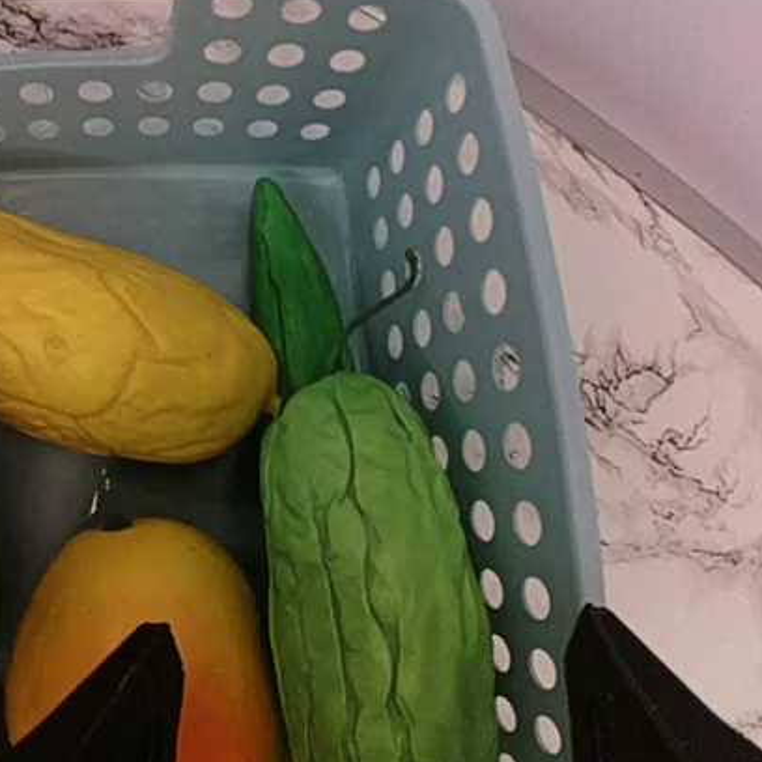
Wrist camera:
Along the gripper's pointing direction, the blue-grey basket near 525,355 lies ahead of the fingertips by 1.5 in.
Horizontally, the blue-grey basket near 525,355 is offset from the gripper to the right.
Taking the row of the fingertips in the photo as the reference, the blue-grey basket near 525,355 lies above it.
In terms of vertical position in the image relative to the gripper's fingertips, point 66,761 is further down.
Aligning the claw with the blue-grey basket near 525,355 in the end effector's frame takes 1.1 in right and 1.3 in up.
